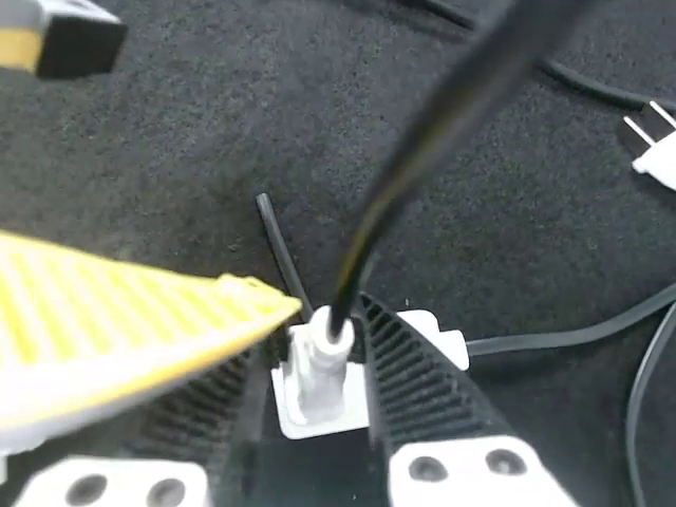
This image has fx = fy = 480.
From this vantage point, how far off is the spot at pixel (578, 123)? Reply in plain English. The depth is 0.178 m.
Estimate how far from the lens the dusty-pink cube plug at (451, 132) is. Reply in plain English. This image doesn't seem to have a dusty-pink cube plug in it.
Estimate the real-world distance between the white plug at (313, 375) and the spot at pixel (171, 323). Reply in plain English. 0.061 m
